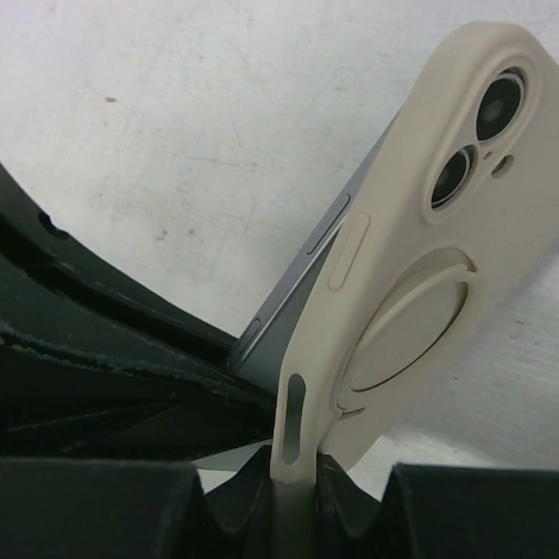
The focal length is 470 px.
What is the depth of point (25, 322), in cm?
8.9
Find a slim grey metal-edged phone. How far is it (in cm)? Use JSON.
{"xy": [256, 356], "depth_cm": 12.5}
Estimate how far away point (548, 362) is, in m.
0.157
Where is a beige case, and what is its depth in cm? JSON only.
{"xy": [414, 274], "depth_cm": 11.2}
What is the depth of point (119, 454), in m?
0.115
